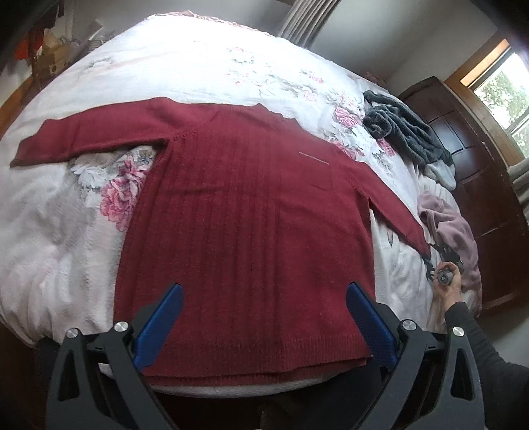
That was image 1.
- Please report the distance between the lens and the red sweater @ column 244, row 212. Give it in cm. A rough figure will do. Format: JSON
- {"value_cm": 33}
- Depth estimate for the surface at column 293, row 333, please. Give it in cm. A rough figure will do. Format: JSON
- {"value_cm": 28}
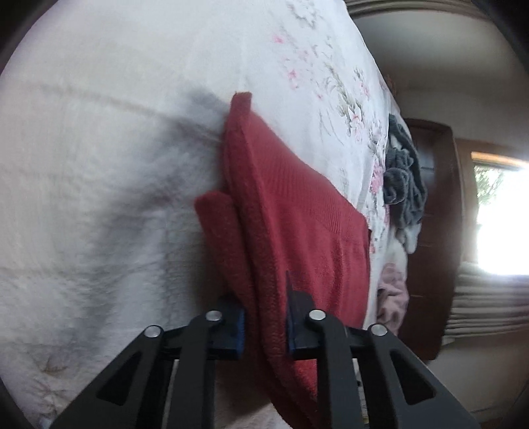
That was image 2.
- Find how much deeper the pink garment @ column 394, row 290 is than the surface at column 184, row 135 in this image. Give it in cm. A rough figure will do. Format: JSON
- {"value_cm": 65}
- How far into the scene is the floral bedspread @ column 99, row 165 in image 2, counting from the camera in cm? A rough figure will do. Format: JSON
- {"value_cm": 7}
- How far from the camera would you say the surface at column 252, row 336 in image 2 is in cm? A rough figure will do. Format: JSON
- {"value_cm": 9}
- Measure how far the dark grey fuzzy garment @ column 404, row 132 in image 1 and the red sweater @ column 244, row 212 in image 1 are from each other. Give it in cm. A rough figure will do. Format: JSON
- {"value_cm": 92}
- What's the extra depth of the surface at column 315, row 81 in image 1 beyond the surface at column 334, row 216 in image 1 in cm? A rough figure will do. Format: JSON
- {"value_cm": 34}
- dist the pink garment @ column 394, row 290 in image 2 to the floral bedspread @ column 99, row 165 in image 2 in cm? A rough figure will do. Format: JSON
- {"value_cm": 102}
